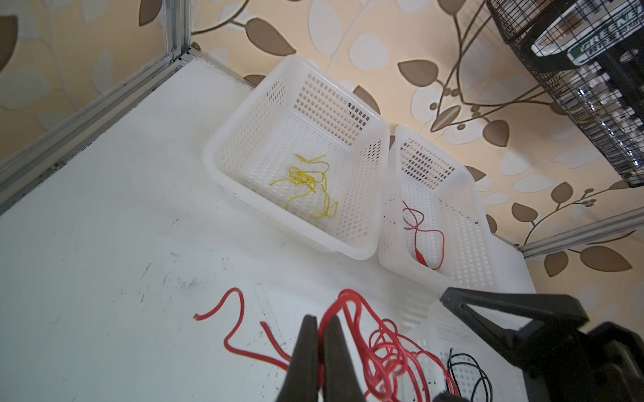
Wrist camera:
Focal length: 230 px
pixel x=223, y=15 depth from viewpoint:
45.9 centimeters
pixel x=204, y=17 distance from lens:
46.9 centimeters
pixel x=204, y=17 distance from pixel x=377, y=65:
37.6 centimeters
